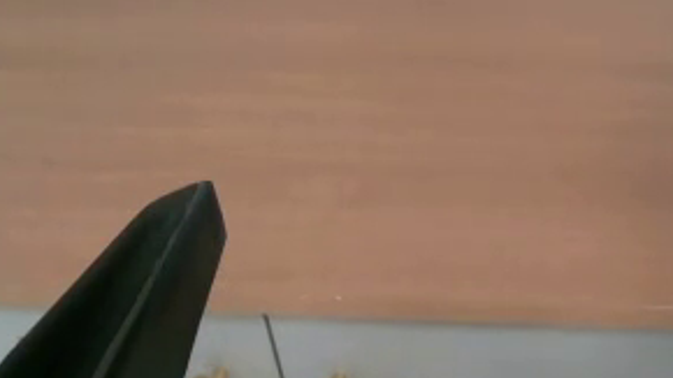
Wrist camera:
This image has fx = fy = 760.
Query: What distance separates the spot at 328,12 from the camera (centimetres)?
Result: ~70.8 centimeters.
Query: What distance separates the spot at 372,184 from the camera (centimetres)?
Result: ~50.4 centimeters.
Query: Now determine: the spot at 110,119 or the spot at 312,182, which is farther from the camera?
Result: The spot at 110,119.
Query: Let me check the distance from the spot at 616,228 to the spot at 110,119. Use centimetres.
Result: ~37.5 centimeters.
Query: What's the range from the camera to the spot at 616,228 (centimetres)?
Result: ~44.8 centimeters.
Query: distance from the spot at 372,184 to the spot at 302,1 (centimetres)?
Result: ~29.2 centimeters.
